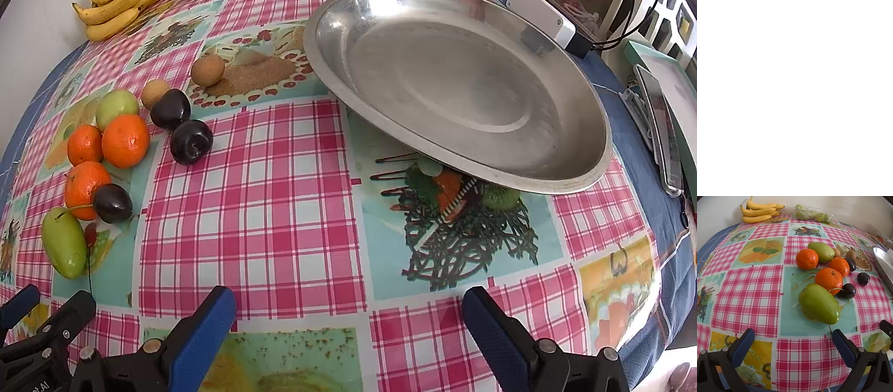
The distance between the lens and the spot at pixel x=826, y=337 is 10.4 cm.
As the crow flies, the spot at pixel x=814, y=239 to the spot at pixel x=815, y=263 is 12.9 cm.
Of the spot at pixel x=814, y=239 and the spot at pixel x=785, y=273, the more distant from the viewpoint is the spot at pixel x=814, y=239.
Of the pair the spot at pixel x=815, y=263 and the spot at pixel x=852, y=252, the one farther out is the spot at pixel x=852, y=252.
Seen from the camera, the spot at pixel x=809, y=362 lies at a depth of 8.7 cm.
